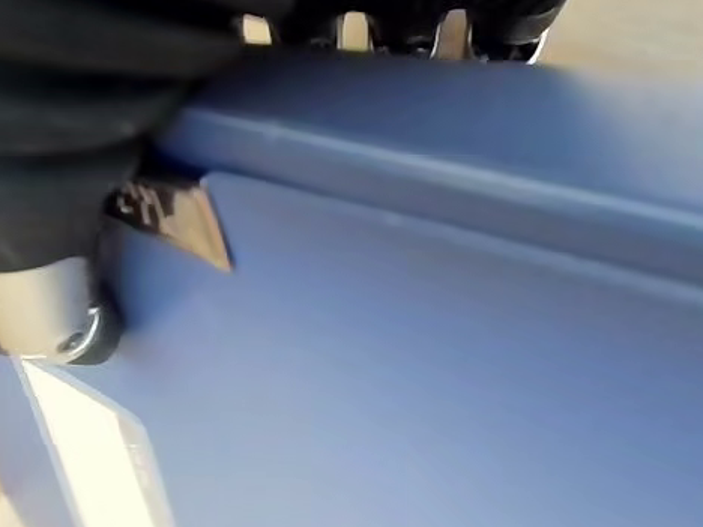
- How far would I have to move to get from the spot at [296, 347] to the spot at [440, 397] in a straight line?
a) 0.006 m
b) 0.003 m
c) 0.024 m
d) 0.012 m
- c
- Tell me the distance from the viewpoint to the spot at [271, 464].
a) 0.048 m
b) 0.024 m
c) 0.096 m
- c
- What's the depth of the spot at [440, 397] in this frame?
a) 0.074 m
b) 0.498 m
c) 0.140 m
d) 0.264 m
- a
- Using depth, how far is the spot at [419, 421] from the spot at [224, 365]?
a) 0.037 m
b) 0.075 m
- a
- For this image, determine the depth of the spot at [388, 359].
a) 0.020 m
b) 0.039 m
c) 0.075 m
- c
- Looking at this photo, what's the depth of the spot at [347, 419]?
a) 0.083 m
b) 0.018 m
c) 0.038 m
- a
